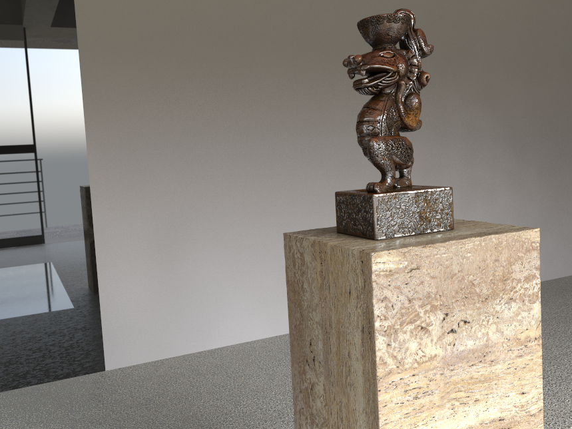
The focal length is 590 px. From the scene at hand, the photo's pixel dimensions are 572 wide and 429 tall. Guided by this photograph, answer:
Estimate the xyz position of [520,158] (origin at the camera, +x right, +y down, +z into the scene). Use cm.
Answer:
(134, -32, 333)

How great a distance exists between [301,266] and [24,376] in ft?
5.68

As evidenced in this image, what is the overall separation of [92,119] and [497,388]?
190 centimetres

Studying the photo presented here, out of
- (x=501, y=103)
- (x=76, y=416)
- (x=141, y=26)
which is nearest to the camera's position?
(x=76, y=416)

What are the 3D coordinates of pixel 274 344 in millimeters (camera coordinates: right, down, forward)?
(-53, 574, 2635)

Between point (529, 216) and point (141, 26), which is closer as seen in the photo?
point (141, 26)

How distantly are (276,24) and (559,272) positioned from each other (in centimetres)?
226

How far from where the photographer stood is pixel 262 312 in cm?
271

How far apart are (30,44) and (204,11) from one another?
0.71 m

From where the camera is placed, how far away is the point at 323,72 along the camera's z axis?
276cm

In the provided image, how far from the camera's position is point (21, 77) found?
2.22 metres

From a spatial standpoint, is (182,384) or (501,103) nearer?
(182,384)

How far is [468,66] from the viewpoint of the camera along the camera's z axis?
3.13 metres

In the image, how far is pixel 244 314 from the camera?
267 cm

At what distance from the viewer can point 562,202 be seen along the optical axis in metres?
3.50

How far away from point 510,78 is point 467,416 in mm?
2760

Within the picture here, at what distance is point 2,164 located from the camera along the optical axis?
7.27 ft

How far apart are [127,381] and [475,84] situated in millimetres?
2282

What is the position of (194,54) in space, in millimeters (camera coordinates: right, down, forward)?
(-389, -678, 2491)

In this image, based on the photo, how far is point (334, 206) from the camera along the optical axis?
284cm

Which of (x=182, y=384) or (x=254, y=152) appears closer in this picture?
(x=182, y=384)

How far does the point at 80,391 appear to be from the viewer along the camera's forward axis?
2.23m

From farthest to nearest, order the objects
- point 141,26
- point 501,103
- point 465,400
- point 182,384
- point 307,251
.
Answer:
point 501,103 → point 141,26 → point 182,384 → point 307,251 → point 465,400
